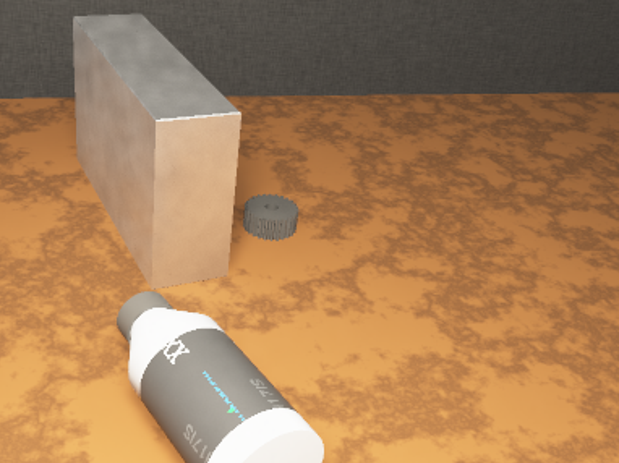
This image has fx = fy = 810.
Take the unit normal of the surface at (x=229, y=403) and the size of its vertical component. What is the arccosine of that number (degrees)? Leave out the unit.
19

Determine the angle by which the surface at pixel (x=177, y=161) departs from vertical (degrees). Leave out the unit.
0

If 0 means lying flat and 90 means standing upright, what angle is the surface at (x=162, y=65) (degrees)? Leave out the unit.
0

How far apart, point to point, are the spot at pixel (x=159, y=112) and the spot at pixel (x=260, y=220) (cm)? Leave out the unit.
14

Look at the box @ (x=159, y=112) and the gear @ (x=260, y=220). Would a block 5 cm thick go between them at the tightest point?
No.

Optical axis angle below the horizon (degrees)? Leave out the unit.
31

